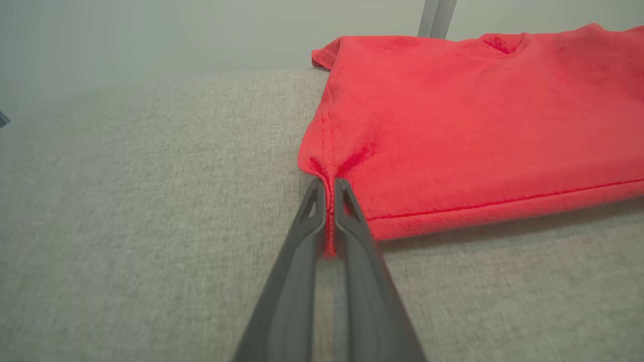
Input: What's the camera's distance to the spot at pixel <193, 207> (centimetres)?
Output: 12.9 centimetres
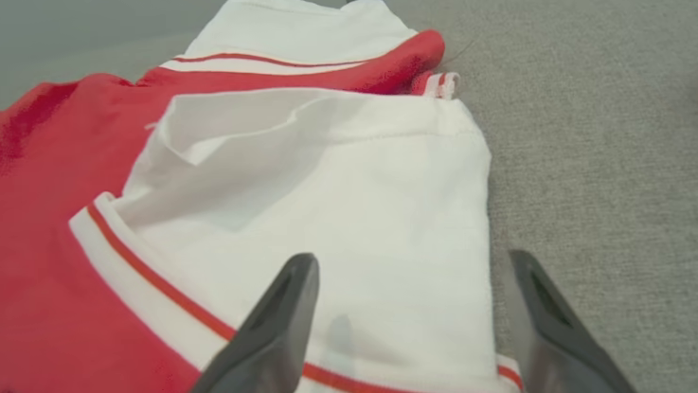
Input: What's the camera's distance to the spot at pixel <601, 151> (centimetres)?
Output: 17.6 centimetres
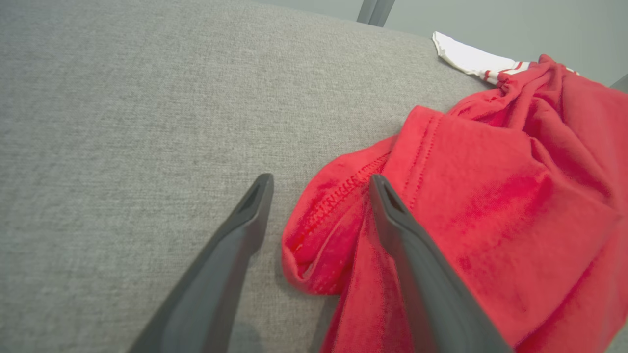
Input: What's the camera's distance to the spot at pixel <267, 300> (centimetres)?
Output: 8.8 centimetres
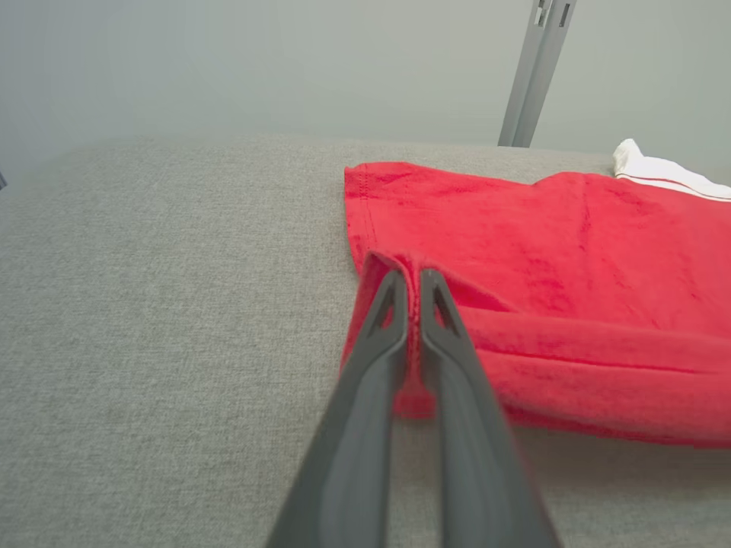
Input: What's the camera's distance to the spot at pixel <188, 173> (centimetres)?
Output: 32.6 centimetres
